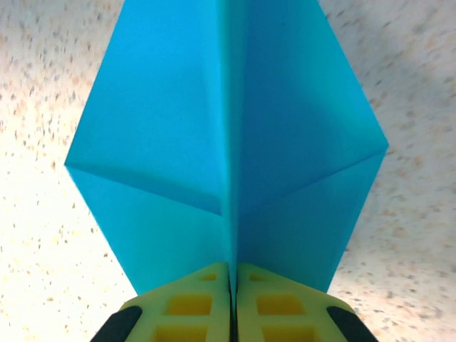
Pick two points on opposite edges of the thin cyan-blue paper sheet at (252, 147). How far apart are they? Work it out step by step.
Actual span ≈ 10.8 cm
Endpoints: (71, 147), (386, 147)
Span in the image = 386 - 71 = 315 px
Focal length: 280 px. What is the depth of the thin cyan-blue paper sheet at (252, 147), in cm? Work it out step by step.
Distance = focal length · actual span / span in the image = 280 · 10.8 / 315 = 9.6 cm
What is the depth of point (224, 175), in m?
0.09
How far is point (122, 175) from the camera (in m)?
0.09
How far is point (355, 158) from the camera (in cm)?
9.3
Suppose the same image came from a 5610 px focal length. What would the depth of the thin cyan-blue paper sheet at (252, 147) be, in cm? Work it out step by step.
Distance = focal length · actual span / span in the image = 5610 · 10.8 / 315 = 192.3 cm
